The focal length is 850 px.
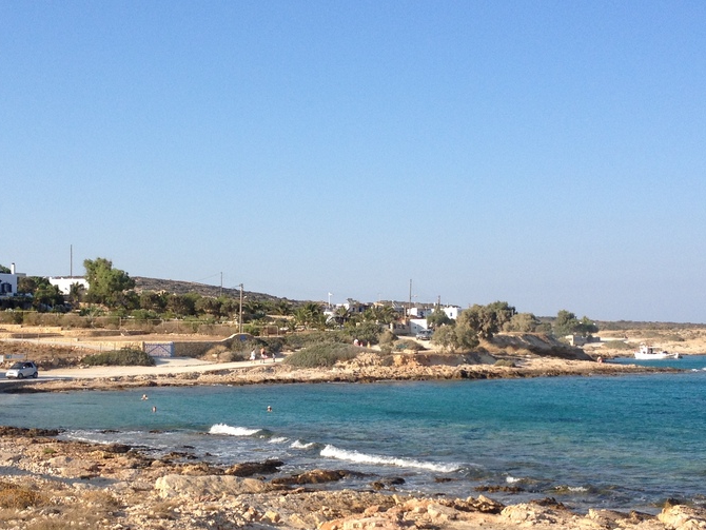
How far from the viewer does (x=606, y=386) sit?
218ft

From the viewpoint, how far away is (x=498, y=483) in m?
22.9

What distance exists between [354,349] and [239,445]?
47.3 m

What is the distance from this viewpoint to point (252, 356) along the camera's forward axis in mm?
78260

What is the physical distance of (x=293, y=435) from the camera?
33.2 m

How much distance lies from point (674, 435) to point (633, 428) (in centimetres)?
263

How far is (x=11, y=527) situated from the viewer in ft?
41.9

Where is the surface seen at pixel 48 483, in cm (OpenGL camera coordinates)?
(-703, -505, -1904)

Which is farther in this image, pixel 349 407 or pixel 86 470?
pixel 349 407

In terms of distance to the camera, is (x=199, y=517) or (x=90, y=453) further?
(x=90, y=453)

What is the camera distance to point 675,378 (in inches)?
3116

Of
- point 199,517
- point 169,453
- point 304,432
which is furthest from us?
point 304,432

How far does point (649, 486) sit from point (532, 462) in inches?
182

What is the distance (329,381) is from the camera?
6426 cm

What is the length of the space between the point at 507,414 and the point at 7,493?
30408mm

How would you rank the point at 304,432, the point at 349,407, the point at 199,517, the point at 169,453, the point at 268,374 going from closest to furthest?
the point at 199,517, the point at 169,453, the point at 304,432, the point at 349,407, the point at 268,374

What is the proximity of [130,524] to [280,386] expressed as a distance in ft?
150

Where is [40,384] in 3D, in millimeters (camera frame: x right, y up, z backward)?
(-20127, -7693, -53531)

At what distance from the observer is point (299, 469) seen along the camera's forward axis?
24.9m

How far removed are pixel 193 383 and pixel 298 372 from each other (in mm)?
11599

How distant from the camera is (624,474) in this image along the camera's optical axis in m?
24.9

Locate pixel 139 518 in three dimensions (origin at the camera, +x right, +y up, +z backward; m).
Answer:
(-3.85, -4.59, -14.87)

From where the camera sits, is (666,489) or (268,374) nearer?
(666,489)
